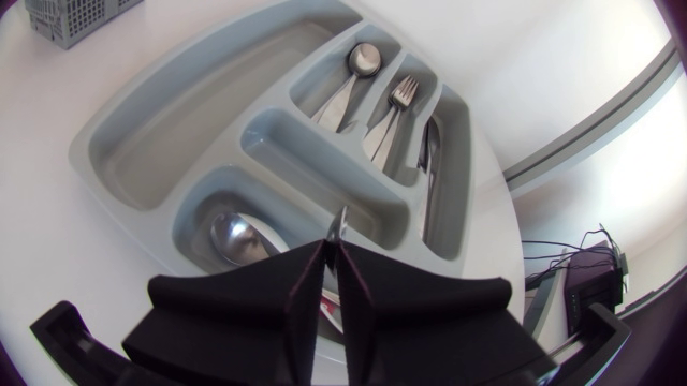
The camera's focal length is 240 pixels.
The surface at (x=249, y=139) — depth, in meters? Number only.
0.153
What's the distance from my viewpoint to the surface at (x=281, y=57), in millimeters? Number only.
244
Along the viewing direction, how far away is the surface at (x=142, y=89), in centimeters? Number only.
11.7
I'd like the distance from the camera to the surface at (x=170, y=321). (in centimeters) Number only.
3.5
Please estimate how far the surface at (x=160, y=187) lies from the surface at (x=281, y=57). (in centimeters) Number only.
19.0
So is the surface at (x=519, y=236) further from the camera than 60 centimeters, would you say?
no
